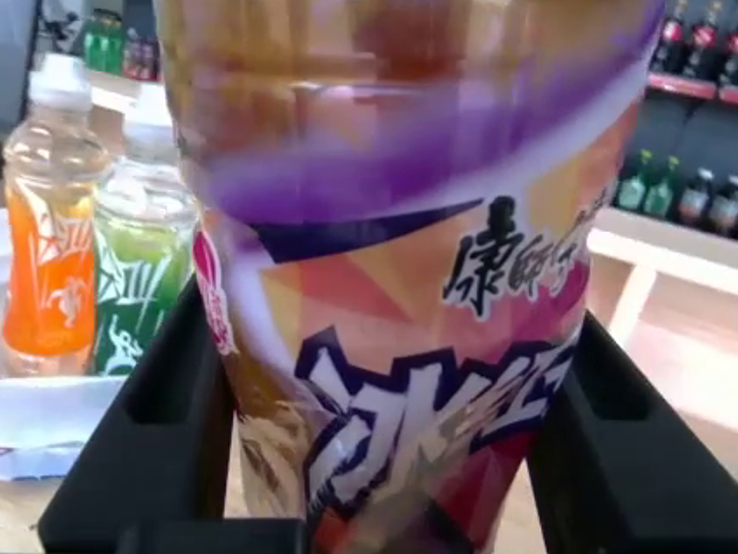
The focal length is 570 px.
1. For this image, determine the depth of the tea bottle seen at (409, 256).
61 millimeters
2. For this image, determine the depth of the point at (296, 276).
64 millimeters
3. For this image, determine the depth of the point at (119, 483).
68 millimeters
